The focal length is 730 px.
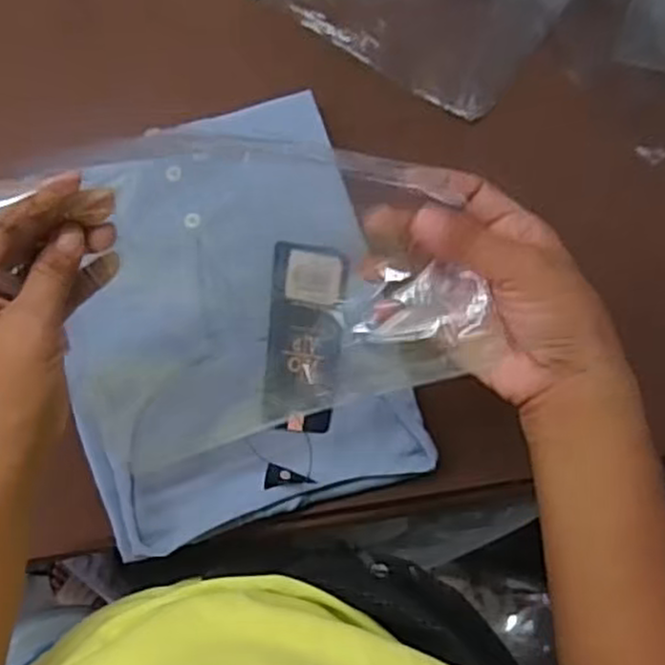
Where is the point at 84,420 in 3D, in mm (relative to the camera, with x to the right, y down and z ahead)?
(-166, 59, 460)

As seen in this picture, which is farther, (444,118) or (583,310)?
(444,118)

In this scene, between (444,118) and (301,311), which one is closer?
(301,311)

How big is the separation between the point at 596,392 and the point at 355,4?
1.215 feet

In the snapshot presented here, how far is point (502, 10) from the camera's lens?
2.044 feet

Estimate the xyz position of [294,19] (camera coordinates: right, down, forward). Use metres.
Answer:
(-0.039, -0.223, 0.604)

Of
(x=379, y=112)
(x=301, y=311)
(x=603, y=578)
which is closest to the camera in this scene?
(x=603, y=578)

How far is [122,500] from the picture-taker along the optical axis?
0.450 m

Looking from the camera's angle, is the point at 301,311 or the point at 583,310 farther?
the point at 301,311

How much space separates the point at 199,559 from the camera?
648 mm

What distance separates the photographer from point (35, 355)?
307 millimetres

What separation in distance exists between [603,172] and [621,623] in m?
0.362

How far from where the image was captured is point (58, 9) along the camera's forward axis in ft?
1.908

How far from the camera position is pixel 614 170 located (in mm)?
622

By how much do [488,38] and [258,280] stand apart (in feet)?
0.843

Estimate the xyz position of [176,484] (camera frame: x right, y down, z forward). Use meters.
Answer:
(-0.103, 0.101, 0.458)

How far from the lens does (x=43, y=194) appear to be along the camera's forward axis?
1.017 feet

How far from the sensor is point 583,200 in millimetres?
621

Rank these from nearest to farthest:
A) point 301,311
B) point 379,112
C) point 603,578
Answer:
point 603,578, point 301,311, point 379,112

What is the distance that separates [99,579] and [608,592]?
0.461 meters

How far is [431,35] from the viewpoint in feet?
2.010

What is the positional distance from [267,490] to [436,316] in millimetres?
162

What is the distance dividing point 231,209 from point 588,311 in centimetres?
23.7
